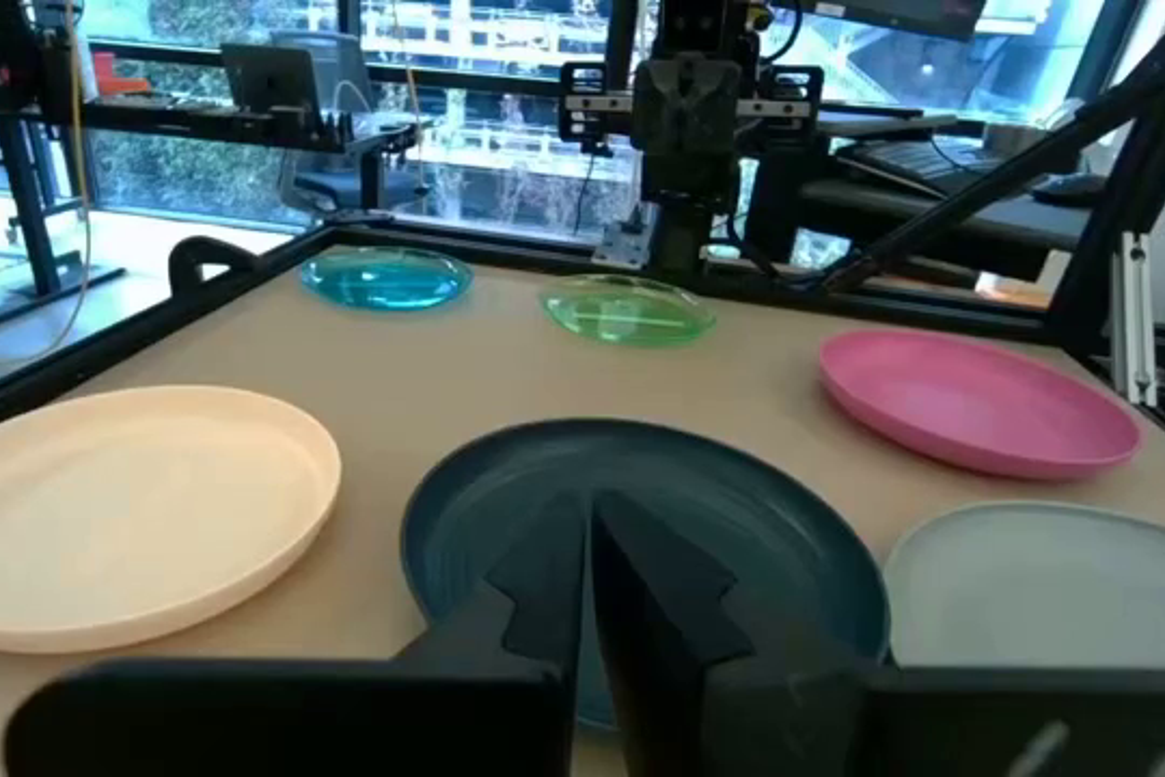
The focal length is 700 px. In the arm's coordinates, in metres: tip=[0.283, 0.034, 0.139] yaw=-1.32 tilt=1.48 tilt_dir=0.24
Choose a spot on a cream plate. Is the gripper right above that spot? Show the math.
Cream plate: pixel (104, 519)
Where the gripper would land: below the picture
Error right in the picture ≈ -0.187 m
Error up in the picture ≈ 0.173 m
Picture right, in the arm's axes = (cos(yaw), sin(yaw)) = (cos(-1.32), sin(-1.32)) = (0.248, -0.969)
Picture up, in the arm's axes = (-sin(yaw), cos(yaw)) = (0.969, 0.248)
Move = error right × picture right + error up × picture up = -0.187 × (0.248, -0.969) + 0.173 × (0.969, 0.248) = (0.121, 0.224) m
Goal = tip + move = (0.283, 0.034) + (0.121, 0.224) = (0.404, 0.258) m
Length of the move = √(0.121² + 0.224²) = 0.255 m
Lined up (within 0.02 m)? 0.255 ≥ 0.02, so no
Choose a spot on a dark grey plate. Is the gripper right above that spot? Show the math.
Dark grey plate: pixel (732, 503)
Where the gripper would land: below the picture
Error right in the picture ≈ 0.106 m
Error up in the picture ≈ 0.194 m
Picture right, in the arm's axes = (cos(yaw), sin(yaw)) = (cos(-1.32), sin(-1.32)) = (0.248, -0.969)
Picture up, in the arm's axes = (-sin(yaw), cos(yaw)) = (0.969, 0.248)
Move = error right × picture right + error up × picture up = 0.106 × (0.248, -0.969) + 0.194 × (0.969, 0.248) = (0.214, -0.055) m
Goal = tip + move = (0.283, 0.034) + (0.214, -0.055) = (0.497, -0.021) m
Length of the move = √(0.214² + (-0.055)²) = 0.221 m
Lined up (within 0.02 m)? 0.221 ≥ 0.02, so no
